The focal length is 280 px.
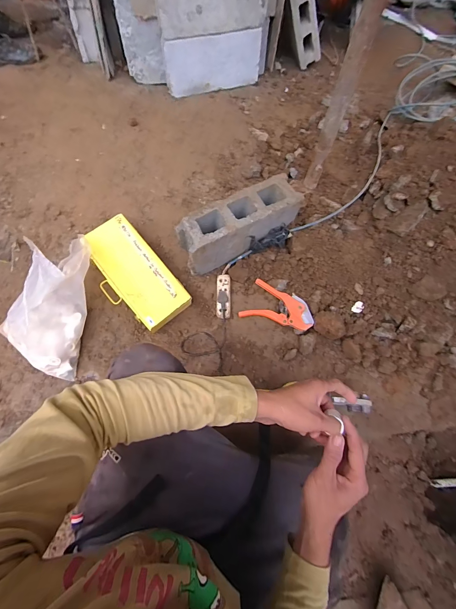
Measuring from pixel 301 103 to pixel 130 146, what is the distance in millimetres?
760

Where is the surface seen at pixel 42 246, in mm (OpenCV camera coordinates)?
(-641, -200, 953)

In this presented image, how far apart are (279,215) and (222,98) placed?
0.736 m

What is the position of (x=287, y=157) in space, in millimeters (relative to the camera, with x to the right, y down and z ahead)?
(232, -577, 1094)

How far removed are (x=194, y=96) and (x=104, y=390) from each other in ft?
4.286

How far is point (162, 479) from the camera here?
442 mm

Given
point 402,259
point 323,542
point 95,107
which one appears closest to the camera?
point 323,542

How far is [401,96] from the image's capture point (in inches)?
40.23

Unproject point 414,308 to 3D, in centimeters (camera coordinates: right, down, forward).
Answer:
(53.4, 1.0, 81.3)

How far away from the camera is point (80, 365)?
2.810ft

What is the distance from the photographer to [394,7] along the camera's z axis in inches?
56.98

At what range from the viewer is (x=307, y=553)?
1.251ft

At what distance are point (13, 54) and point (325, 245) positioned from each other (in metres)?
1.605

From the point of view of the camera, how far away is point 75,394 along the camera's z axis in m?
0.343

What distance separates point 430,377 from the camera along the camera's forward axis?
2.756 feet

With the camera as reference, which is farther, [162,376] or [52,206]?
[52,206]

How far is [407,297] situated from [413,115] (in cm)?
79.9

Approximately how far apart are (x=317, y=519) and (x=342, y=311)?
62.0cm

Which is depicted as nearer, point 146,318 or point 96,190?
point 146,318

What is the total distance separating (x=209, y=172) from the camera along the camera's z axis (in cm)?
107.5

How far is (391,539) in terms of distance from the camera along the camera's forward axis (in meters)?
0.757

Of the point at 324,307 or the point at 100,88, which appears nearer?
the point at 324,307

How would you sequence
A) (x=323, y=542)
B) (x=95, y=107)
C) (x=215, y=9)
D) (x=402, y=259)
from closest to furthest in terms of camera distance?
(x=323, y=542) → (x=402, y=259) → (x=215, y=9) → (x=95, y=107)
